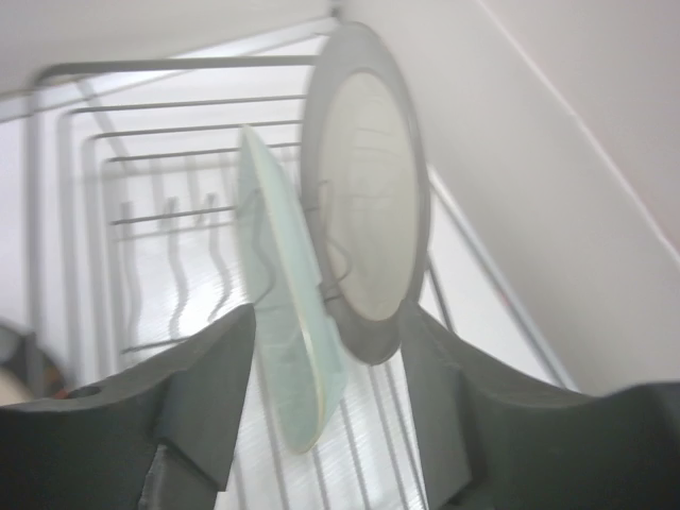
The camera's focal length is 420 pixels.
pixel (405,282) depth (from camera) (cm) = 23.4
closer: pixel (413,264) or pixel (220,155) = pixel (413,264)
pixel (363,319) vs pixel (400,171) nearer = pixel (400,171)
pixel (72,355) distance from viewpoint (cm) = 33.0
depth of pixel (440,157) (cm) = 48.6
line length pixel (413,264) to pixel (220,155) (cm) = 27.5
